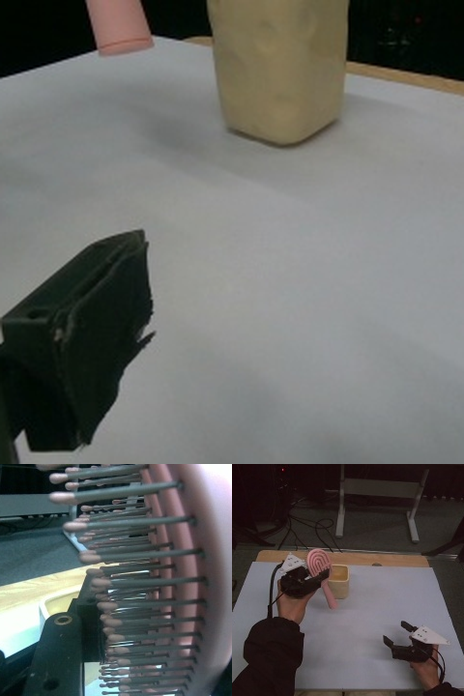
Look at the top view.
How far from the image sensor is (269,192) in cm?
27.9

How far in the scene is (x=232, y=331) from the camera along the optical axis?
19.2 cm

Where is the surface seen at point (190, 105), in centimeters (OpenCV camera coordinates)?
(-3.9, -12.3, 41.4)

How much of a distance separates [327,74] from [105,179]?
0.181 meters

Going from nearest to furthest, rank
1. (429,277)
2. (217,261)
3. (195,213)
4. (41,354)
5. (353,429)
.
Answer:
1. (41,354)
2. (353,429)
3. (429,277)
4. (217,261)
5. (195,213)

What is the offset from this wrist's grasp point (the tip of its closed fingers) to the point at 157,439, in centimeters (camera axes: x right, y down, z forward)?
(-4.8, 7.0, 4.7)

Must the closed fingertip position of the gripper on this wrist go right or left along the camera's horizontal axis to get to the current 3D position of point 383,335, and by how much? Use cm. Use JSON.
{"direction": "right", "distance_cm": 4.6}

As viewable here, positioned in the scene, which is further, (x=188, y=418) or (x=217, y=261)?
(x=217, y=261)

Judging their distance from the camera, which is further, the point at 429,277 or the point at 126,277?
the point at 429,277

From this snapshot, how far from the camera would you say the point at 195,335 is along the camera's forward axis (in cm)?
19.4

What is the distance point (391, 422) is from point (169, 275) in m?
0.129

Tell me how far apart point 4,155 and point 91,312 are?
34.2 centimetres

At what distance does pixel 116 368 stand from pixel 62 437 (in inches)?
0.55

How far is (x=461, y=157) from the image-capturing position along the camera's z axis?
0.947ft

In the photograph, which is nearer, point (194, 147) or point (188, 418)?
point (188, 418)

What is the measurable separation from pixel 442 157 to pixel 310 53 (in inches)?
4.74

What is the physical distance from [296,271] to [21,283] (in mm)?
146

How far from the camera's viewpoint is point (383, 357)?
0.171 meters

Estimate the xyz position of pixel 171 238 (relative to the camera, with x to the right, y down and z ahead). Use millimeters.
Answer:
(-35, 4, 252)

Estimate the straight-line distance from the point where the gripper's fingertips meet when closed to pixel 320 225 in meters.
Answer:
0.139

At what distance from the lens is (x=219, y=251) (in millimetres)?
237

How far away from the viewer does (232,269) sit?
225 mm

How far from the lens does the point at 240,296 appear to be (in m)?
0.208

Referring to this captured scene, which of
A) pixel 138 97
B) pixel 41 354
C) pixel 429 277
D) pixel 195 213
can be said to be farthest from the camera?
pixel 138 97

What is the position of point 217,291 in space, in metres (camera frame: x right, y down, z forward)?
(-0.007, 0.030, 0.214)

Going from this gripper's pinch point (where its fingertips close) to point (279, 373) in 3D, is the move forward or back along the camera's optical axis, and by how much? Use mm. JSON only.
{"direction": "forward", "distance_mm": 61}

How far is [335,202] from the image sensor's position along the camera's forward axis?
26.2 cm
